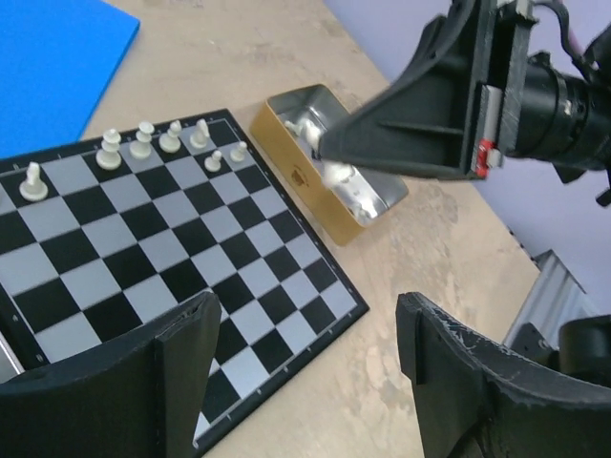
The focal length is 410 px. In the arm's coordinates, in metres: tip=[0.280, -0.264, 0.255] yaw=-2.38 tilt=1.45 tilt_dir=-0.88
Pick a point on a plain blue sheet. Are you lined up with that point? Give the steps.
Plain blue sheet: at (23, 57)
Spot straight below the gripper: (182, 411)
Gap right in the image ≈ -0.207 m
Gap up in the image ≈ 0.289 m
Image right, in the arm's axes = (cos(yaw), sin(yaw)) = (cos(-2.38), sin(-2.38)) = (-0.724, -0.690)
Image up, in the arm's axes = (-sin(yaw), cos(yaw)) = (0.690, -0.724)
Move = gap right × image right + gap up × image up = -0.207 × (-0.724, -0.690) + 0.289 × (0.690, -0.724) = (0.349, -0.066) m
Target = tip + move = (0.280, -0.264) + (0.349, -0.066) = (0.629, -0.330) m
Length of the move = √(0.349² + (-0.066)²) = 0.355 m
Lined up (within 0.02 m)? 0.355 ≥ 0.02, so no
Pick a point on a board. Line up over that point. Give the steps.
Board: at (155, 231)
Spot straight below the gripper: (182, 411)
Gap right in the image ≈ -0.054 m
Gap up in the image ≈ 0.144 m
Image right, in the arm's axes = (cos(yaw), sin(yaw)) = (cos(-2.38), sin(-2.38)) = (-0.724, -0.690)
Image up, in the arm's axes = (-sin(yaw), cos(yaw)) = (0.690, -0.724)
Move = gap right × image right + gap up × image up = -0.054 × (-0.724, -0.690) + 0.144 × (0.690, -0.724) = (0.138, -0.067) m
Target = tip + move = (0.280, -0.264) + (0.138, -0.067) = (0.418, -0.331) m
Length of the move = √(0.138² + (-0.067)²) = 0.153 m
Lined up already (within 0.02 m)? 0.153 ≥ 0.02, so no
